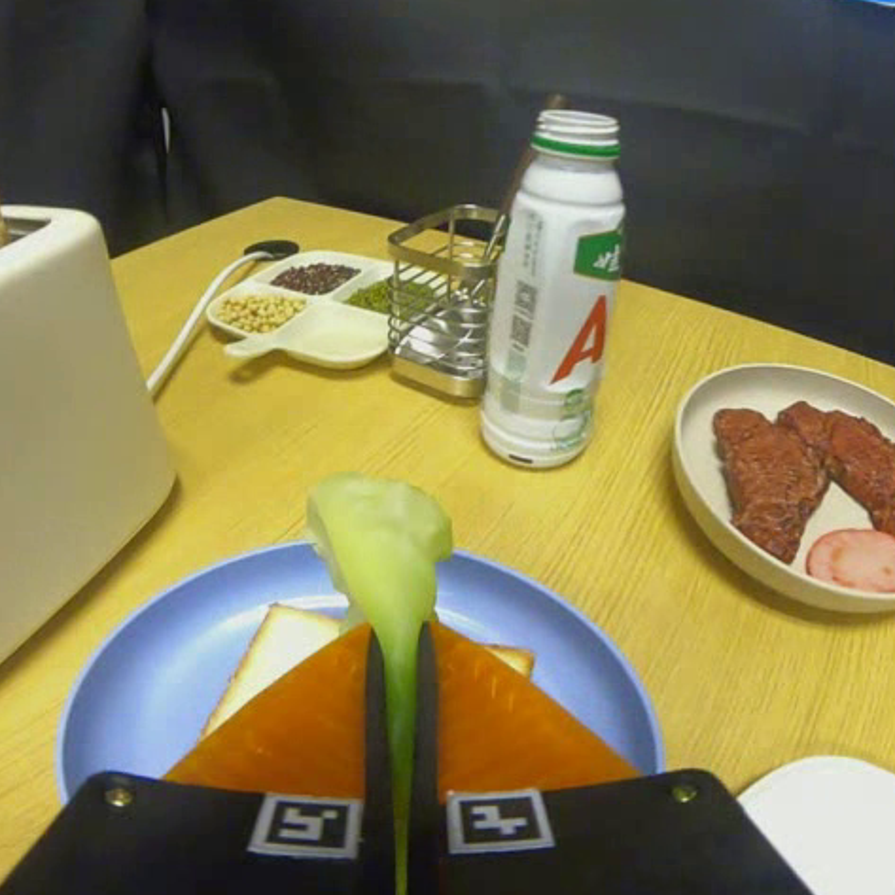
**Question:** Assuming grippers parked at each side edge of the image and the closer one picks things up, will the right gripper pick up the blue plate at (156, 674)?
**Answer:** no

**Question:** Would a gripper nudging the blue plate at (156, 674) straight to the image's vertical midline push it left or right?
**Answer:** right

